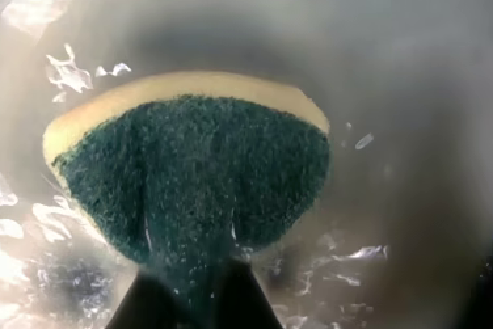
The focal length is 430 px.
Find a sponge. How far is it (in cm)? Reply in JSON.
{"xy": [192, 180], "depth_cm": 8.5}
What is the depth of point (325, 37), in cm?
10.2
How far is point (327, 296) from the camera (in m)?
0.110
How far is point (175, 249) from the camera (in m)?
0.084
